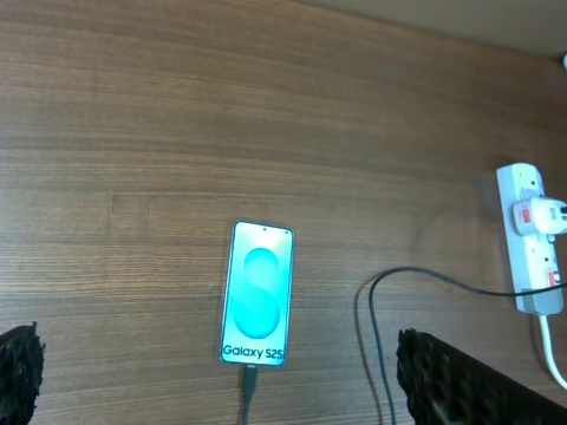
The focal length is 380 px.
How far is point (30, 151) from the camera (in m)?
0.375
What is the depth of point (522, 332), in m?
0.504
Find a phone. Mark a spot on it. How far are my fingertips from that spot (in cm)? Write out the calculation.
Where the fingertips would meet: pixel (223, 349), depth ~ 9.5 cm
Phone: pixel (259, 275), depth ~ 40.8 cm
Ahead = object depth - fingertip depth = 40.8 - 9.5 = 31.3 cm
Right of the fingertips ~ 3.5 cm
Down from the fingertips ~ 3.2 cm
Straight-line distance = sqrt(ahead**2 + right**2 + down**2) = sqrt(31.3**2 + 3.5**2 + 3.2**2) = 31.7 cm
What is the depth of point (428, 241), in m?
0.491
